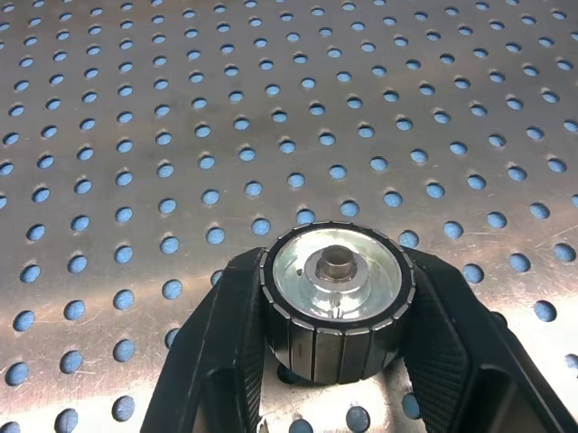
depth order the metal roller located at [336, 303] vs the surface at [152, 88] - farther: surface at [152, 88]
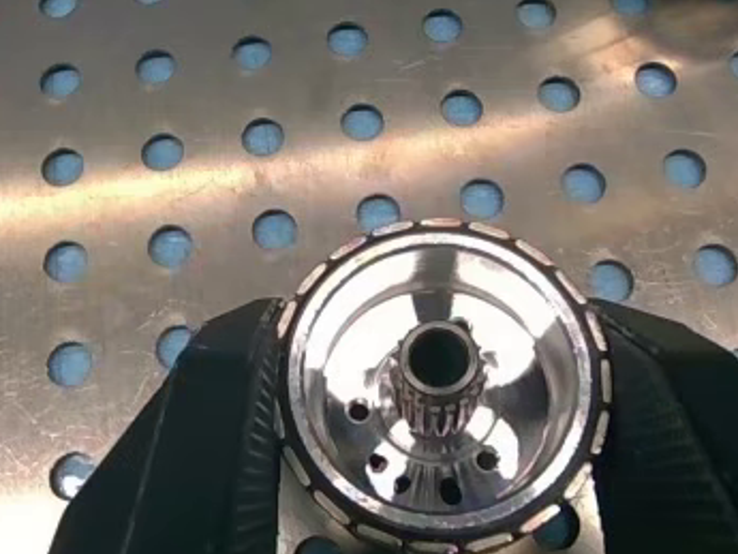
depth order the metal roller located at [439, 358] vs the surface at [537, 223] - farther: surface at [537, 223]
